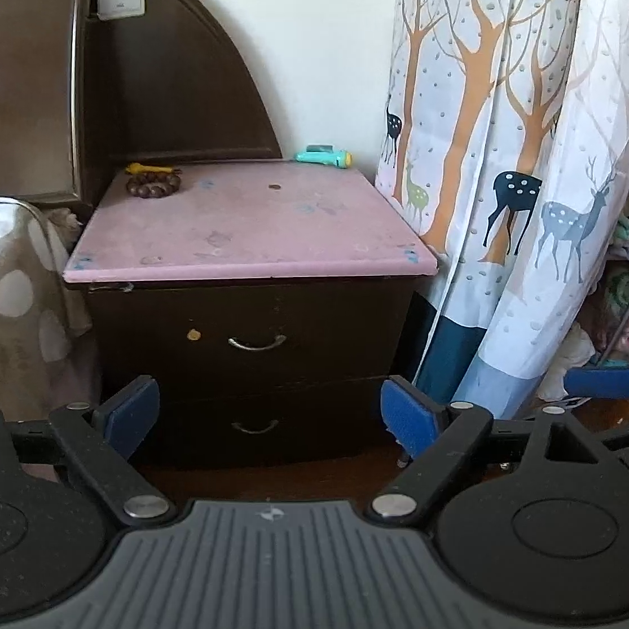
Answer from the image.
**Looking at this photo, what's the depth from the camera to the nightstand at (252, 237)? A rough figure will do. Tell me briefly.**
It's 22 inches away.

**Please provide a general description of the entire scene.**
A dark brown nightstand with two visible drawers and a pink top stands against a pale wall, with a few small items resting on it. A curtain printed with trees and deer hangs to the right, and dark wooden furniture stands to the left. The black gripper with blue pads is visible in the foreground.

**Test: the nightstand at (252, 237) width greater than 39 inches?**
no

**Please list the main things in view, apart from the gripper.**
Nightstand, curtain, brown ring-shaped object, teal and yellow object

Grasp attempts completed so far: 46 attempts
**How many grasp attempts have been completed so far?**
46 attempts

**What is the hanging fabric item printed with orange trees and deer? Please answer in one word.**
Curtain

